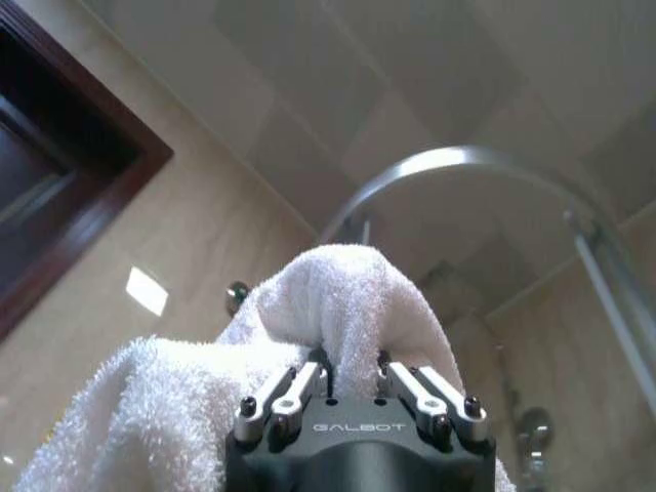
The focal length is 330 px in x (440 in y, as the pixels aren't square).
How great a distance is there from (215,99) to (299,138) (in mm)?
360

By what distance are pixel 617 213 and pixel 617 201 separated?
4.3 cm

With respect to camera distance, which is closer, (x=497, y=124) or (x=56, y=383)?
(x=56, y=383)

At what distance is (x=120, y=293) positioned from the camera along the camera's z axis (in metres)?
0.941

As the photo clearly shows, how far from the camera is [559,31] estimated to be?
100.9 centimetres

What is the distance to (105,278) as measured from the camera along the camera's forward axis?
936 mm

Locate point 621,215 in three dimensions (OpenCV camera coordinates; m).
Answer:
(1.090, -0.098, 1.235)

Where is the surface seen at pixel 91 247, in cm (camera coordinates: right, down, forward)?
(-68.9, -0.7, 94.9)

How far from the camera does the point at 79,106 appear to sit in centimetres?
116.6

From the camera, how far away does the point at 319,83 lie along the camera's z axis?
1.227 metres

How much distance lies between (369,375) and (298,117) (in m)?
1.233

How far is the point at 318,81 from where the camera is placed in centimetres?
122.6

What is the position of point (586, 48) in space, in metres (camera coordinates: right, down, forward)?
(0.789, -0.467, 1.017)

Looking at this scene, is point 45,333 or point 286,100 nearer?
point 45,333

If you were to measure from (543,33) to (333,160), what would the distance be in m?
0.767

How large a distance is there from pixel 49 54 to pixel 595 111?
6.043 feet

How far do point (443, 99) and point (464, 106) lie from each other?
76mm

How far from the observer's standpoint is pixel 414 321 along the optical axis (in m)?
0.202

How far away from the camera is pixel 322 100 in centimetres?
125.6

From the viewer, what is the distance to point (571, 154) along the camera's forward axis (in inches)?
45.89

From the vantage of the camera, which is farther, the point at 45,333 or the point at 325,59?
the point at 325,59
